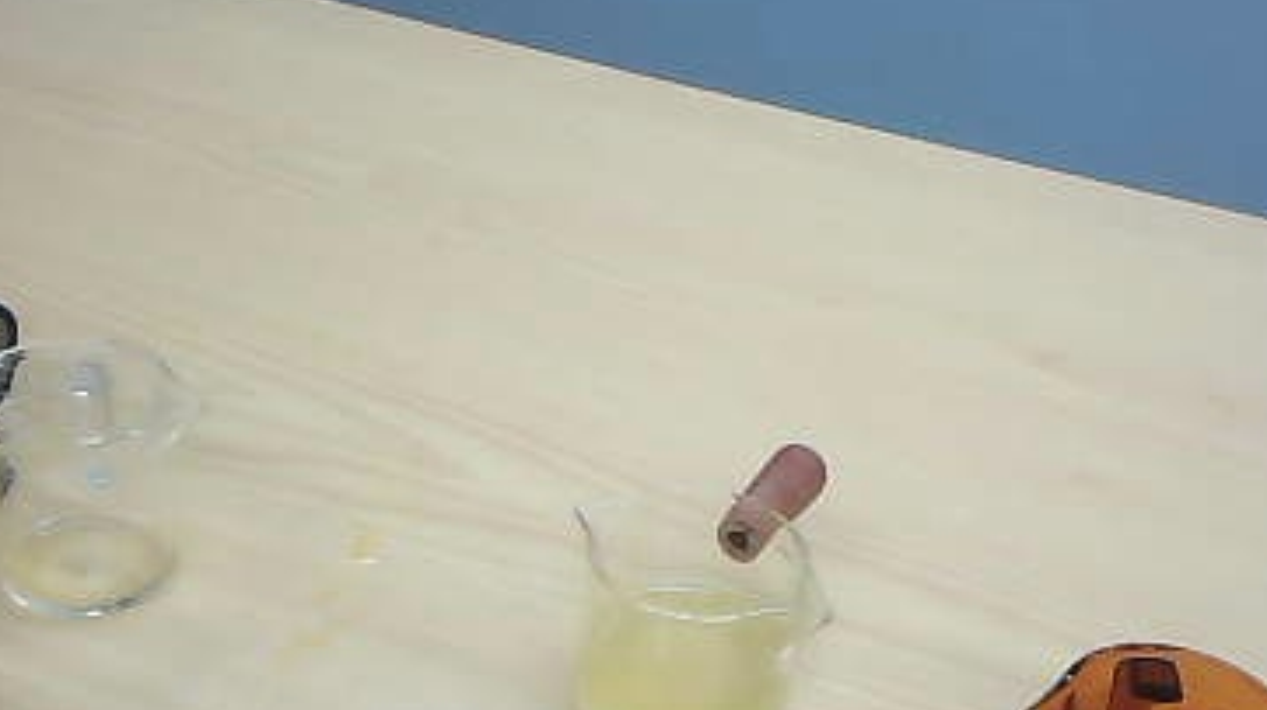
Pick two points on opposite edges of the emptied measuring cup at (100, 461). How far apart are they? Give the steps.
True size ≈ 7.0 cm
Endpoints: (0, 510), (192, 417)
Size in pixels = √((192 − 0)² + (510 − 417)²) = 213 px
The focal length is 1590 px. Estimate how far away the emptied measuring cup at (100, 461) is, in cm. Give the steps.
Depth = focal length × true size / size in pixels = 1590 × 7.0 / 213 = 52.3 cm
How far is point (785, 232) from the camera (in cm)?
70.6
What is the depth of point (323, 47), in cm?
83.7
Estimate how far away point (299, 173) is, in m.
0.711
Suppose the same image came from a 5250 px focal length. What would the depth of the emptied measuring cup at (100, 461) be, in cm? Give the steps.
Depth = focal length × true size / size in pixels = 5250 × 7.0 / 213 = 172.5 cm
